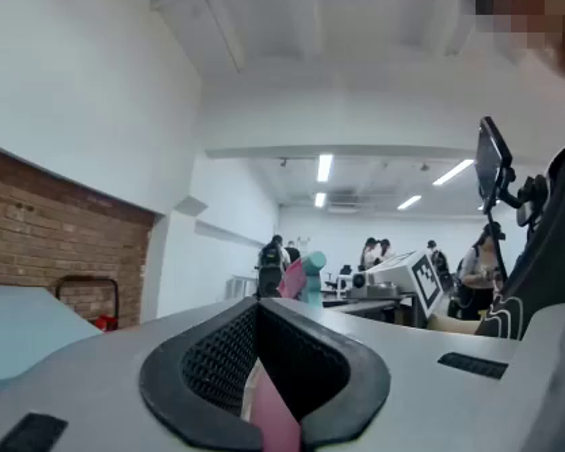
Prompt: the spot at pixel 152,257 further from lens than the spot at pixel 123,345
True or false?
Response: True.

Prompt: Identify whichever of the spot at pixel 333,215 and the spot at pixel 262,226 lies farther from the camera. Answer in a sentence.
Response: The farther one is the spot at pixel 333,215.

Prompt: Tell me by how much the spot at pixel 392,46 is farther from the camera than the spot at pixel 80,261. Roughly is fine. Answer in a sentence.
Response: The spot at pixel 392,46 is 0.7m farther back.

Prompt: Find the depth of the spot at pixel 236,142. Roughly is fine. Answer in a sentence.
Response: I'd say 1.8m.

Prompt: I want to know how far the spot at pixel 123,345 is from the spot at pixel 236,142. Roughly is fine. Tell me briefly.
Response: Close to 2.0m.

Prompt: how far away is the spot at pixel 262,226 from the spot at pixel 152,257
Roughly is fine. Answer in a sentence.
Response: My estimate is 3.5m.

